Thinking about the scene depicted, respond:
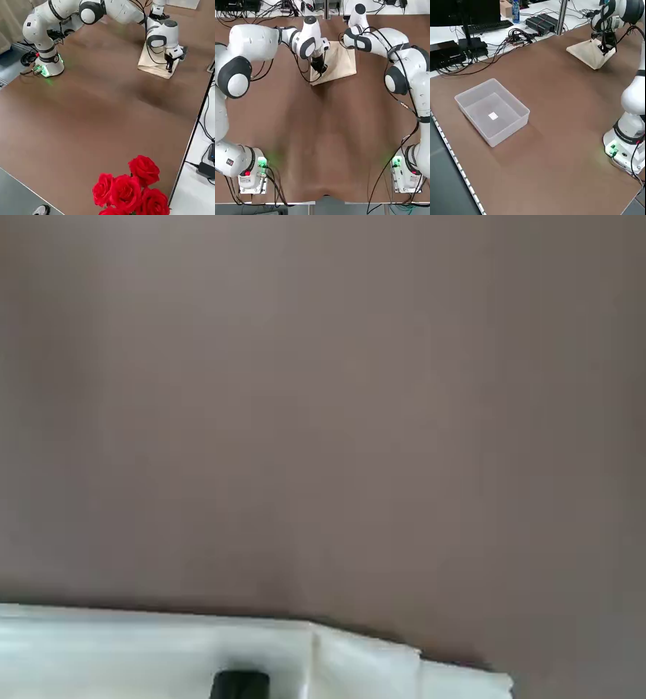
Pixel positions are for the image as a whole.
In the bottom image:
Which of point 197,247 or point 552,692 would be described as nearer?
point 552,692

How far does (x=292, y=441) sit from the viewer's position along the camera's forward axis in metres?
0.16

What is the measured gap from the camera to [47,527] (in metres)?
0.16

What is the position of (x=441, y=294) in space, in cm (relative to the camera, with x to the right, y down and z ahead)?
(3.4, -4.6, 16.7)

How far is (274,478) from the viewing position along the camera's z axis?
159 millimetres

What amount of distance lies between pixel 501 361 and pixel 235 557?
9.3 centimetres

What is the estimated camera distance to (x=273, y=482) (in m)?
0.16

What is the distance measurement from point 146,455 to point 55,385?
0.118ft

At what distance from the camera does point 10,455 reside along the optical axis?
0.528 ft

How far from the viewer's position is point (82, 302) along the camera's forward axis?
0.17 meters

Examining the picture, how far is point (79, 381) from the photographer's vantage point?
164mm

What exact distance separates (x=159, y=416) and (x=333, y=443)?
51 mm

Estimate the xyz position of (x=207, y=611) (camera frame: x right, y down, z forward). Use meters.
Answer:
(-0.033, 0.044, 0.154)

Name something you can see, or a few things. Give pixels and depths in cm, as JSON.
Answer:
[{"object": "table", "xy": [246, 413], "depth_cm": 16.2}]

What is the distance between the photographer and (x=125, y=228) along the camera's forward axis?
0.563 feet

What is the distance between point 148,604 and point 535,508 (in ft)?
0.36
